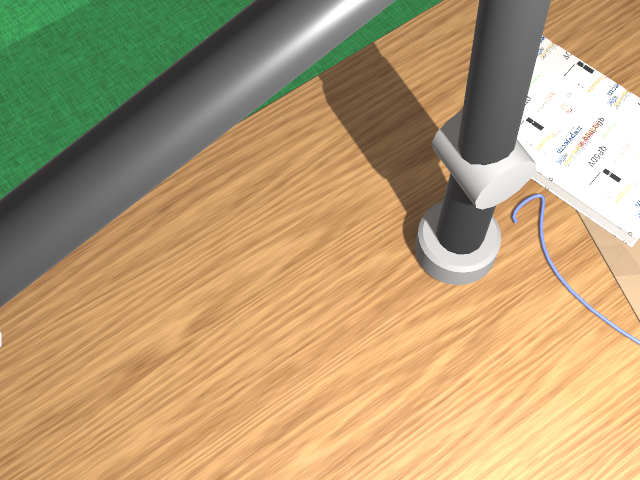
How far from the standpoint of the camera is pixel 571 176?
3.443 ft

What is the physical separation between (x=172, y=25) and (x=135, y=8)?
87 mm

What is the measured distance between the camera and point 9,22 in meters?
2.168

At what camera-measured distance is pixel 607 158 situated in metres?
1.060

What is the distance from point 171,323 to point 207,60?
472mm

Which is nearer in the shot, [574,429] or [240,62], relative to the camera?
[240,62]

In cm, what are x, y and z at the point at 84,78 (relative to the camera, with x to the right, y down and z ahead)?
(-45.5, -31.2, 211.1)

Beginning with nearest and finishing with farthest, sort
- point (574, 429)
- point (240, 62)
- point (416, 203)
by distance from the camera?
point (240, 62) < point (574, 429) < point (416, 203)

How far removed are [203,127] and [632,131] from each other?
633mm

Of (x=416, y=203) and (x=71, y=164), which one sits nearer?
(x=71, y=164)

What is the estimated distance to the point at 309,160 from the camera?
42.28 inches

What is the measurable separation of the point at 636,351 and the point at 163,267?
0.440 metres

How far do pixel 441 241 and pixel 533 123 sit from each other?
0.175 metres

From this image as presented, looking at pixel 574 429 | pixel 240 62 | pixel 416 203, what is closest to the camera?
pixel 240 62

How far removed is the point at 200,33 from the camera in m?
2.168

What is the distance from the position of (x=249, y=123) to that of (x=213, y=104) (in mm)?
537

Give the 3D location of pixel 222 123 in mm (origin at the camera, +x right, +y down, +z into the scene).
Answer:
(-50, -60, 566)

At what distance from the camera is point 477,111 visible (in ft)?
2.592

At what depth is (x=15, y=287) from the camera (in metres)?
0.573

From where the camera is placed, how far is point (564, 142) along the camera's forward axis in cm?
106.7

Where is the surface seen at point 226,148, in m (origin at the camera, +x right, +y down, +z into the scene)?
(-0.092, -0.090, 1.078)

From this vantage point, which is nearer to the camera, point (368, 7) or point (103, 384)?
point (368, 7)

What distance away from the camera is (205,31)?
2.170 meters
